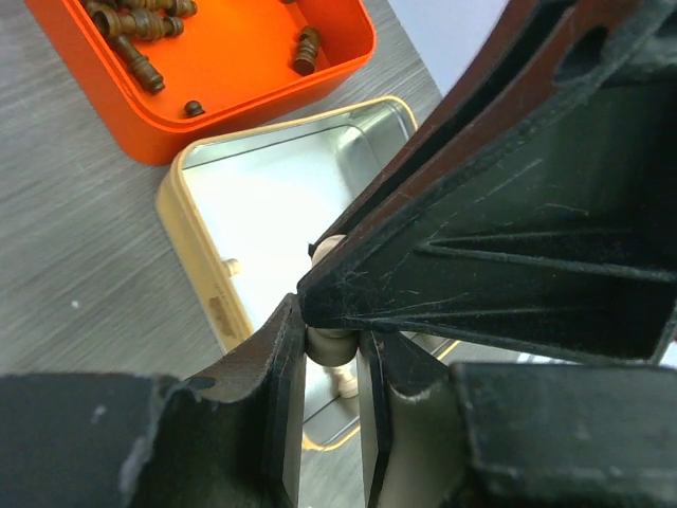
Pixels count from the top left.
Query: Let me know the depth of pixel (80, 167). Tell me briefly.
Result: I'd estimate 230 mm.
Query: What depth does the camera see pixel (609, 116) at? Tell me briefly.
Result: Its depth is about 73 mm.
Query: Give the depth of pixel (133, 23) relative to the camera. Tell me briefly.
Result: 237 mm from the camera.
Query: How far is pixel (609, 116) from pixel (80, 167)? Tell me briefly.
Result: It comes to 250 mm.
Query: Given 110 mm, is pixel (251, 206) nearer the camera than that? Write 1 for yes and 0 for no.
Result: 0
